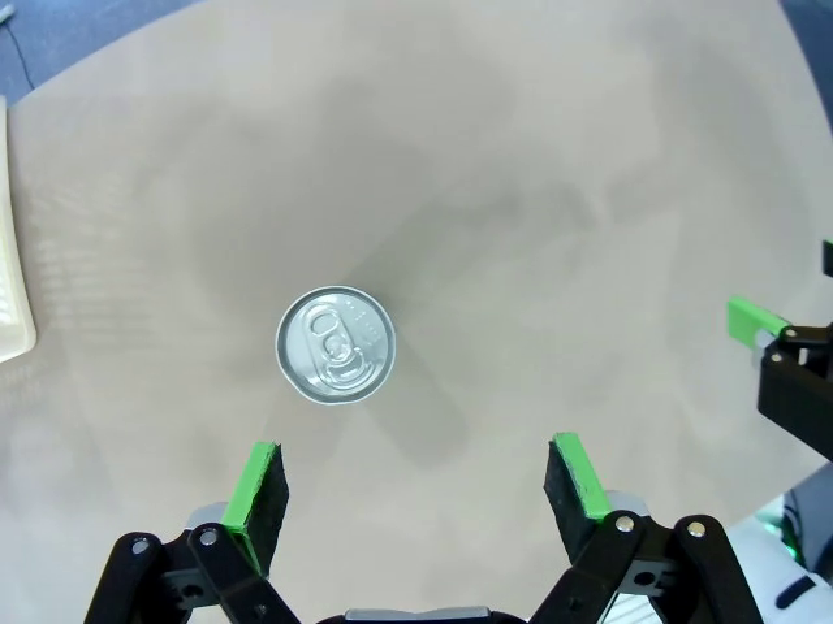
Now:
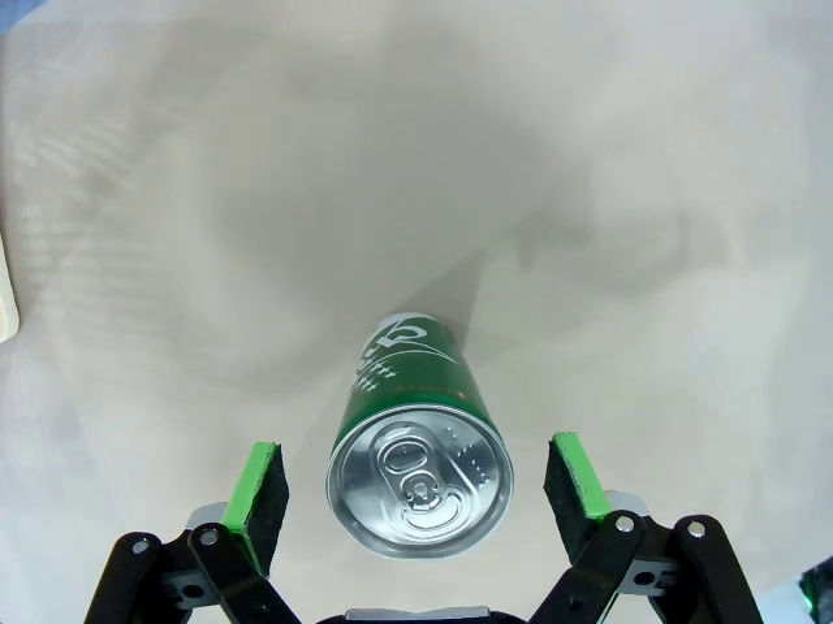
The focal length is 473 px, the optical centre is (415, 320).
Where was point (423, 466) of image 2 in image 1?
[335, 328]
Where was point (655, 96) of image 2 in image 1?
[519, 100]
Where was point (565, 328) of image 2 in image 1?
[471, 287]
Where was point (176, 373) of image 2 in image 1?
[169, 363]
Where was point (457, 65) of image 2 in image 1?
[363, 102]
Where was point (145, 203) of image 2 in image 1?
[140, 229]
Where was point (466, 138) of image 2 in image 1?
[374, 154]
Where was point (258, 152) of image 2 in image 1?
[224, 182]
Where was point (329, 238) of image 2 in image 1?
[281, 239]
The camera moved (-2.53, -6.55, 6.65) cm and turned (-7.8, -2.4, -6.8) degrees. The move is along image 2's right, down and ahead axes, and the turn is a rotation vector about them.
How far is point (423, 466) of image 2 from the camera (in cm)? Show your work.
Same point in image 1: (335, 328)
Lens distortion: small
With the camera's turn undone = (335, 328) rotated by (7.8, 2.4, 6.8) degrees = (358, 255)
Shift in y = 255 - 466 = -211 px
Pixels from centre = 255 - 320 = -65 px
Depth = (focal length · move down - pixels from centre · move ahead) / shift = (473 · (-6.55) - (-65) · 6.65) / (-211) = (-3098.15 - (-432.25)) / (-211) = -2665.9 / (-211) = 12.6 cm
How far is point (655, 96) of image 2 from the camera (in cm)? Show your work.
Same point in image 1: (519, 100)
Lens distortion: too large to triangulate
Depth by eye ≈ 22.0 cm
